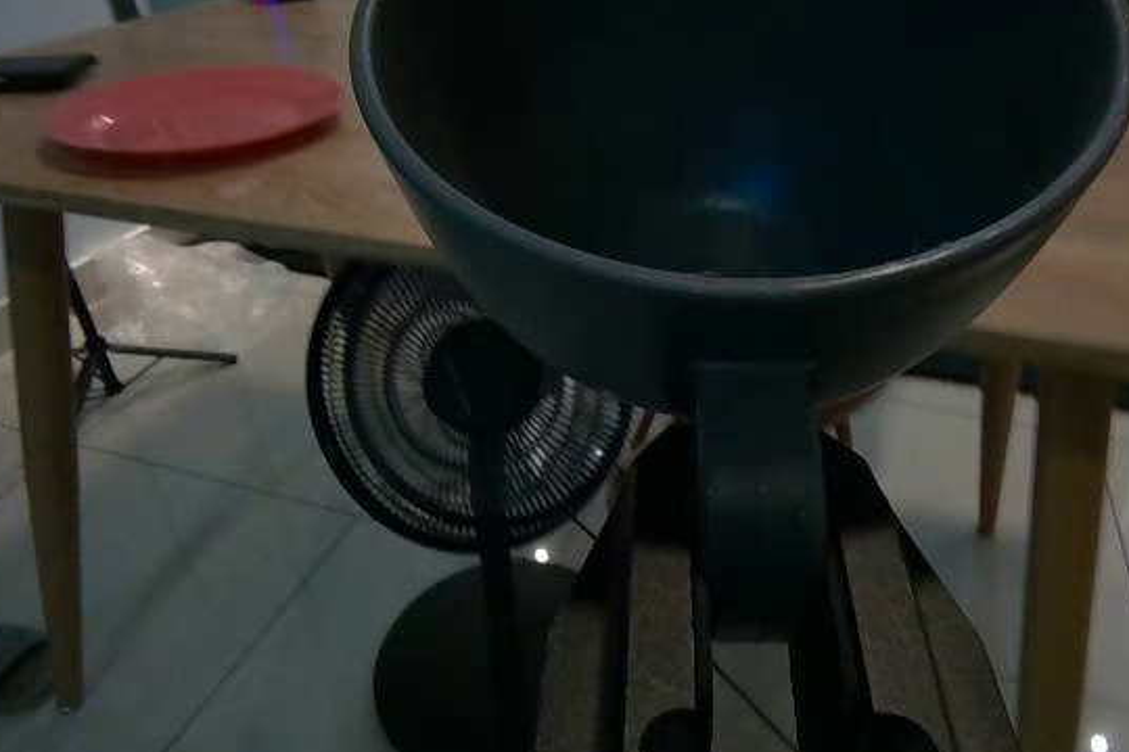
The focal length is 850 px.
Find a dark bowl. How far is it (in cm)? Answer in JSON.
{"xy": [745, 97], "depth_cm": 15.3}
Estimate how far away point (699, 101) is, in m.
0.154
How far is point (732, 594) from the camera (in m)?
0.075
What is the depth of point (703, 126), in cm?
15.6
